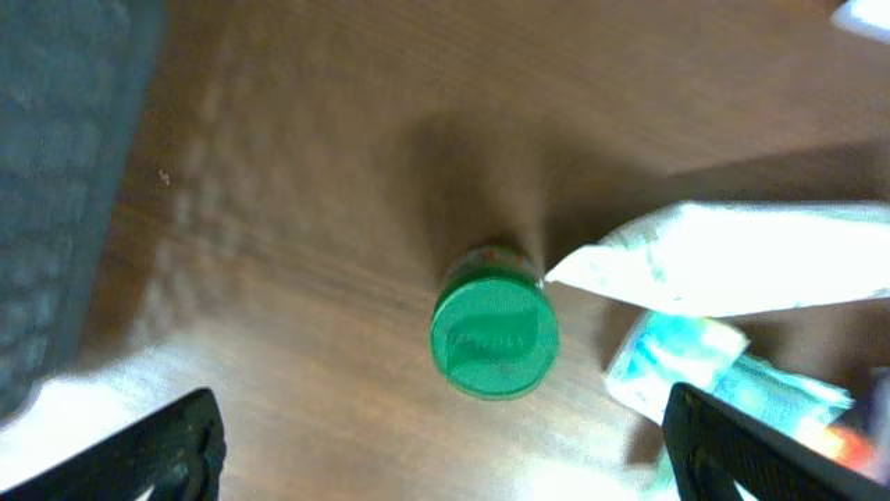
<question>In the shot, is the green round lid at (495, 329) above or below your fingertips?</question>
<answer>above</answer>
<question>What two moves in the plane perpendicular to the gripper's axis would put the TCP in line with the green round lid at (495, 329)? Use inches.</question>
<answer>right: 1.0 in / down: 2.5 in</answer>
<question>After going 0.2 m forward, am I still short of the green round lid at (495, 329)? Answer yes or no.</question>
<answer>no</answer>
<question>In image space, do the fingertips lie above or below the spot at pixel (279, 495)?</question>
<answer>above</answer>
